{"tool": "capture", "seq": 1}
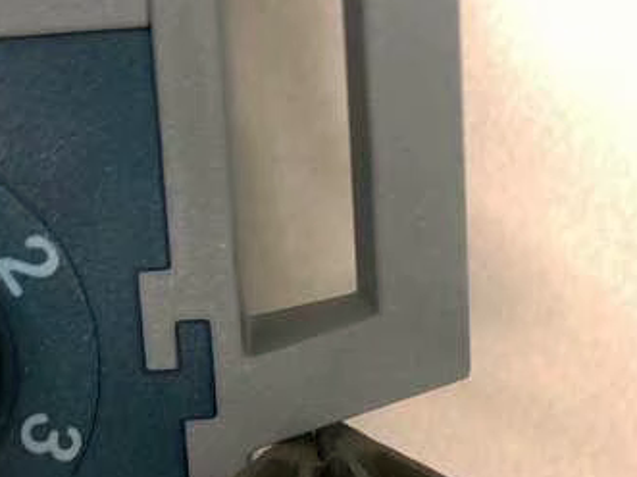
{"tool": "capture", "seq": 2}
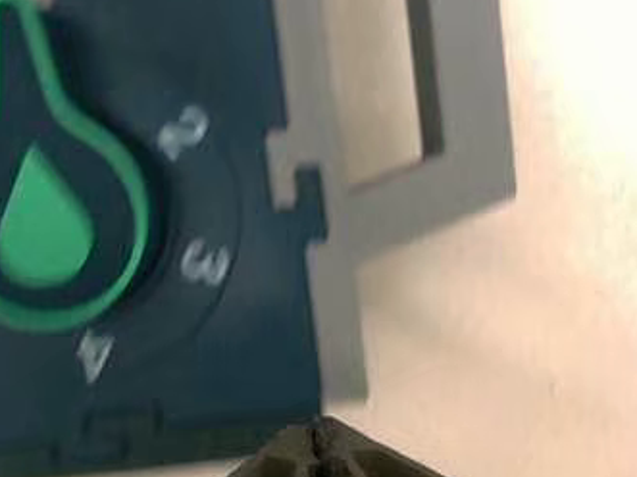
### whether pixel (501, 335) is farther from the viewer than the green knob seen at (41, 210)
Yes

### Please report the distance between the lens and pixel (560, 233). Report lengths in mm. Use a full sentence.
Seen from the camera, pixel (560, 233) lies at a depth of 275 millimeters.

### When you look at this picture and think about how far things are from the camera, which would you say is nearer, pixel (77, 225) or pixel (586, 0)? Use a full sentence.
Of pixel (77, 225) and pixel (586, 0), the shallower in depth is pixel (77, 225).

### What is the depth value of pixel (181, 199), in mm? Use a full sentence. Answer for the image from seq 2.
Looking through the camera, pixel (181, 199) is about 180 millimeters away.

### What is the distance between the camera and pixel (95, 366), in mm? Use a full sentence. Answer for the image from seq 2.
From the lens, pixel (95, 366) is about 181 millimeters away.

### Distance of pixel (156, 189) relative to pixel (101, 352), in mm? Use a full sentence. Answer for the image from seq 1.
distance from pixel (101, 352) to pixel (156, 189) is roughly 27 millimeters

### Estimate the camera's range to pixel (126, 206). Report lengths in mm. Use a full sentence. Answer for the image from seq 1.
The picture puts pixel (126, 206) at a depth of 124 millimeters.

